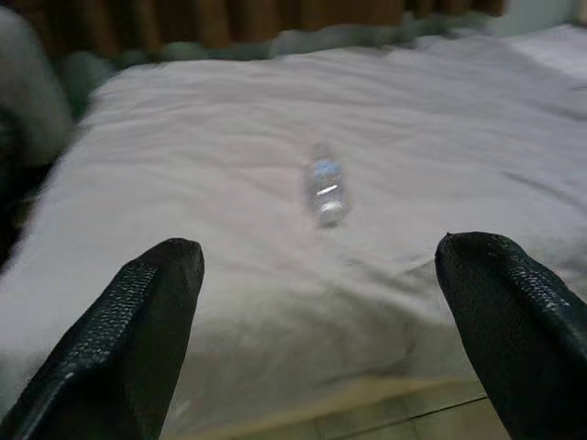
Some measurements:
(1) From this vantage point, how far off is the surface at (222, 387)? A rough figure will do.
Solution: ~48cm.
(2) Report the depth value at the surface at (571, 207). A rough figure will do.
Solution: ~56cm.
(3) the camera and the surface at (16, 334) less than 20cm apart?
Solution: No.
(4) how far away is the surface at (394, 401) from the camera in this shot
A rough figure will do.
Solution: ~82cm.
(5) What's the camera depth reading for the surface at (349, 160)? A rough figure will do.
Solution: ~71cm.
